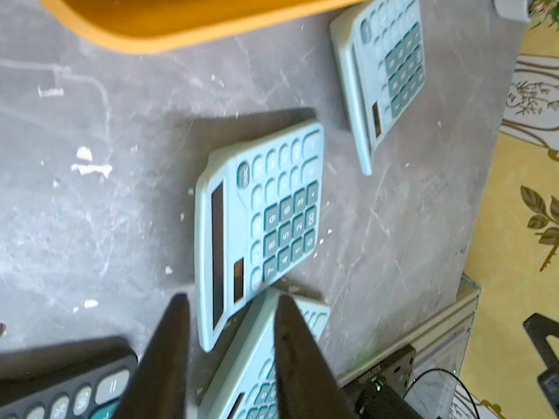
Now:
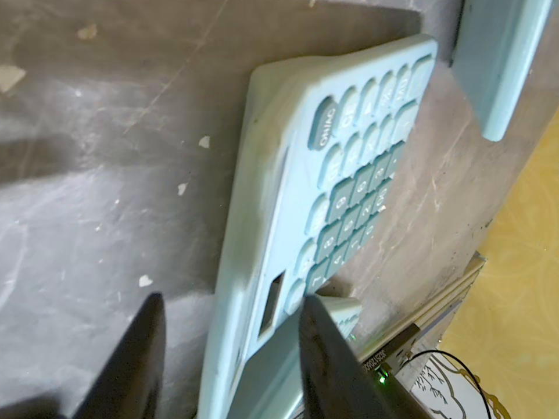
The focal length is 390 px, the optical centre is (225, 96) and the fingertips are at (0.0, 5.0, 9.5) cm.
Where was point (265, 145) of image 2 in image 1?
[204, 188]
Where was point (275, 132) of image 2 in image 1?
[207, 182]
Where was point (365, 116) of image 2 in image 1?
[273, 169]
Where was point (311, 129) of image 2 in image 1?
[236, 178]
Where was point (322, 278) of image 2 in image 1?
[276, 270]
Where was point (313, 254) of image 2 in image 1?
[261, 251]
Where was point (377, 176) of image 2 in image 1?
[300, 204]
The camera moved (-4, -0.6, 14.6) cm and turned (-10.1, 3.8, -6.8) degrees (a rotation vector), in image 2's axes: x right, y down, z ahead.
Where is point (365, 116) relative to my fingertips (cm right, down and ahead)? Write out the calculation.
Match in image 1: (273, 169)
Lens distortion: small
Corrected for the turn = (273, 169) rotated by (10.1, -3.8, 6.8) degrees = (242, 103)
Disparity in x = 242 - 365 = -123 px
Pixels from centre = 242 - 225 = 17 px
Depth = (focal length * move right - pixels from centre * move ahead) / disparity = (390 * (-4) - 17 * 14.6) / (-123) = (-1560 - 248.2) / (-123) = -1808.2 / (-123) = 14.7 cm
Right of the camera = (x - centre x) * depth / focal length = (365 - 225) * 14.7 / 390 = 5.3 cm
Down from the camera = (y - centre y) * depth / focal length = (116 - 96) * 14.7 / 390 = 0.8 cm
From the fingertips = (right, down, depth) - fingertips = (5.3, 0.8, 14.7) - (0.0, 5.0, 9.5) = (5.3, -4.2, 5.2) cm
Between the fingers? no
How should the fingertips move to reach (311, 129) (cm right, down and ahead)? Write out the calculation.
Match in image 1: (236, 178)
Lens distortion: small
Corrected for the turn = (236, 178) rotated by (10.1, -3.8, 6.8) degrees = (205, 107)
Disparity in x = 205 - 311 = -106 px
Pixels from centre = 205 - 225 = -20 px
Depth = (focal length * move right - pixels from centre * move ahead) / disparity = (390 * (-4) - (-20) * 14.6) / (-106) = (-1560 - (-292)) / (-106) = -1268 / (-106) = 12.0 cm
Right of the camera = (x - centre x) * depth / focal length = (311 - 225) * 12.0 / 390 = 2.6 cm
Down from the camera = (y - centre y) * depth / focal length = (129 - 96) * 12.0 / 390 = 1.0 cm
From the fingertips = (right, down, depth) - fingertips = (2.6, 1.0, 12.0) - (0.0, 5.0, 9.5) = (2.6, -4.0, 2.5) cm
Between the fingers? no
